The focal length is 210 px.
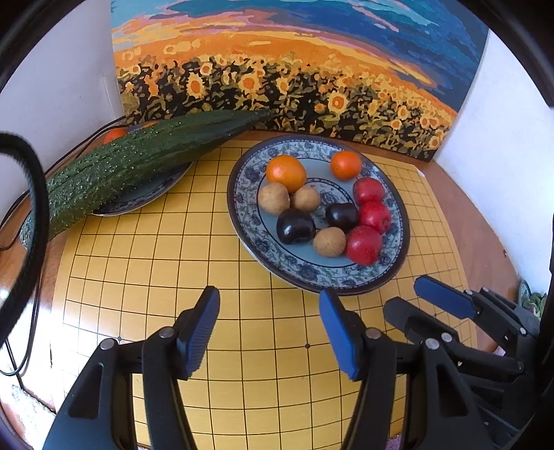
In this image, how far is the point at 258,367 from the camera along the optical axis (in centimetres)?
12.5

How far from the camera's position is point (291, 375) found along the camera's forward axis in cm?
12.5

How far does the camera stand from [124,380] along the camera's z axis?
5.1 cm

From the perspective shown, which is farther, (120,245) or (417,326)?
(120,245)

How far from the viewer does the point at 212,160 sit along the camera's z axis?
0.211 meters

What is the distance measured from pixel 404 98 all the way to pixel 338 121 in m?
0.108

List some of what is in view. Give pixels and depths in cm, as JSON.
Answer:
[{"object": "sunflower painting", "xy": [284, 69], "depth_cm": 18.2}, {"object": "long green cucumber", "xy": [138, 166], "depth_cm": 14.1}, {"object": "orange fruit", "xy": [114, 135], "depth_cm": 17.4}, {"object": "smaller plate", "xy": [149, 197], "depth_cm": 16.2}, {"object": "blue patterned plate", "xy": [249, 221], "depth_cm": 16.7}]

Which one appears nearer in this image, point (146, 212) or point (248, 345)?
point (248, 345)

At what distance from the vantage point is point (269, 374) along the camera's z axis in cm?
12.4

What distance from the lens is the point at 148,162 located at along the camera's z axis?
0.474ft

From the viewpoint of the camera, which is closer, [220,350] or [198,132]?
[220,350]

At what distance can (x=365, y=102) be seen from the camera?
0.698 feet

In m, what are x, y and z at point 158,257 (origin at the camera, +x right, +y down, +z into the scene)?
(-0.088, 0.017, 0.154)

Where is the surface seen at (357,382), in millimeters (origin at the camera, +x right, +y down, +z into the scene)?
(70, 113, 123)

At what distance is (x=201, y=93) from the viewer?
199mm

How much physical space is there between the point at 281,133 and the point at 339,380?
277 millimetres

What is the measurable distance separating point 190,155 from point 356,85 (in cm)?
21.1

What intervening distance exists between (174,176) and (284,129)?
15.7 centimetres
